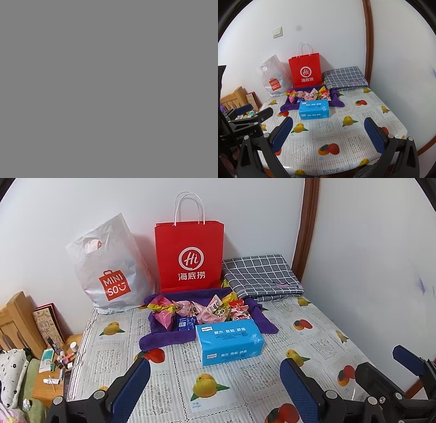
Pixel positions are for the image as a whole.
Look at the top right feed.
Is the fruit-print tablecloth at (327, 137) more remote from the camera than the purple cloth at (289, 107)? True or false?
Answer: false
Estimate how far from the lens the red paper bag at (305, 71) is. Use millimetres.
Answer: 593
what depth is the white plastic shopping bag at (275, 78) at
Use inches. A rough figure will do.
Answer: 21
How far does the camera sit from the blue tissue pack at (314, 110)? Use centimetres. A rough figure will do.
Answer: 40
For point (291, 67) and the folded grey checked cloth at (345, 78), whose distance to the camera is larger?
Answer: folded grey checked cloth at (345, 78)
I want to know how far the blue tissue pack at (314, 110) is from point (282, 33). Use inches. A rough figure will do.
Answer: 26
